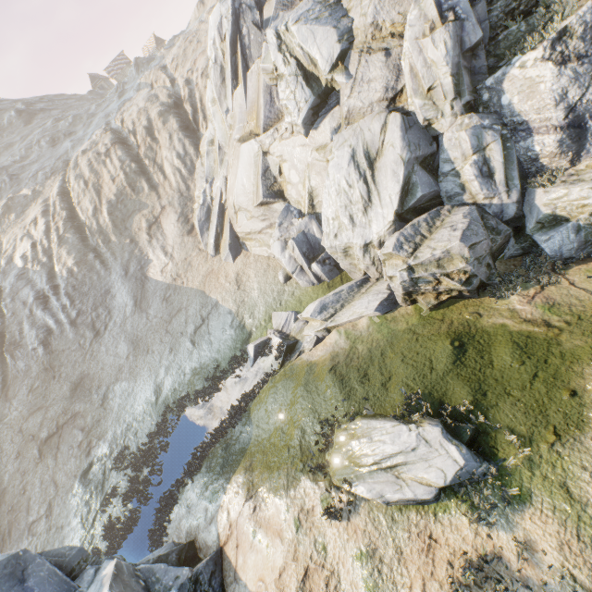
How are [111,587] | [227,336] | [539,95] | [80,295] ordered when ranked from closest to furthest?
[111,587] < [539,95] < [227,336] < [80,295]

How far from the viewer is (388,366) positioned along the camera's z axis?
1005 centimetres

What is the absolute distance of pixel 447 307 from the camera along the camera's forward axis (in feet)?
34.1

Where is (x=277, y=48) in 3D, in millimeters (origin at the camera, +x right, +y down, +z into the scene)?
(-953, -12441, 14883)

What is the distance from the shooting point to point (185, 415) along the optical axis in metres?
16.8

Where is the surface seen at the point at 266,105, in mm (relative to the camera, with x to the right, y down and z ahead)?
(-1741, -11359, 17688)

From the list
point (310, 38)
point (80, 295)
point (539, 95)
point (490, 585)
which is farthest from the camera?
point (80, 295)

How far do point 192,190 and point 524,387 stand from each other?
27.9m

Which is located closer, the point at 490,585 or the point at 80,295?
the point at 490,585

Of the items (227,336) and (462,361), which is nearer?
(462,361)

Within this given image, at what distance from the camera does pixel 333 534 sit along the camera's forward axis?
24.7ft

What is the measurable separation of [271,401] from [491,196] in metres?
11.3

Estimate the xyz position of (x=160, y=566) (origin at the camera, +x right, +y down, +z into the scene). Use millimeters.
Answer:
(-4163, 8312, 9094)

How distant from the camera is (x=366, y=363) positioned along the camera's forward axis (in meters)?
10.7

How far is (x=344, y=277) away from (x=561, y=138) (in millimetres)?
9169

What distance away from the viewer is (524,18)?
938cm

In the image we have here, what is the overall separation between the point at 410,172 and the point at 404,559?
11.6 m

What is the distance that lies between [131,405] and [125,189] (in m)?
22.6

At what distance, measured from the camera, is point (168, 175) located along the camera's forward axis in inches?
1147

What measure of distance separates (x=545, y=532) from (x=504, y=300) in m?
6.06

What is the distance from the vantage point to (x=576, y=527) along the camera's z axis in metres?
5.37

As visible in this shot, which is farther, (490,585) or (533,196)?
(533,196)

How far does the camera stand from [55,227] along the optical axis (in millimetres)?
32312
